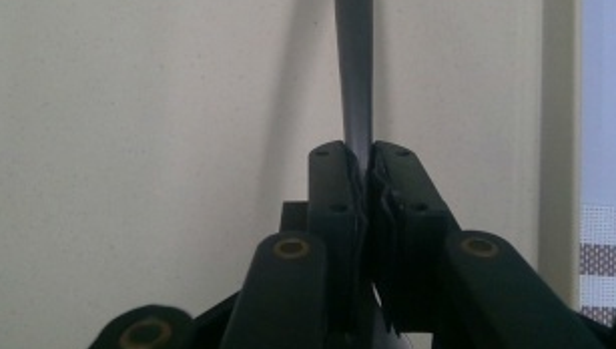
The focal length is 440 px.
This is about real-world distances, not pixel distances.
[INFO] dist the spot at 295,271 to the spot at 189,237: 97 millimeters.
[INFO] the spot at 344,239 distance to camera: 75 millimeters.
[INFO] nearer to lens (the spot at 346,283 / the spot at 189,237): The spot at 346,283.
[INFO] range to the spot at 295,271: 65 millimeters.
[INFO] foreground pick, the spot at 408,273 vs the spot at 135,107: The spot at 408,273.
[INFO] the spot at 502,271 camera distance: 64 millimeters.
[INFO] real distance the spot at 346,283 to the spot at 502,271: 25 millimeters.
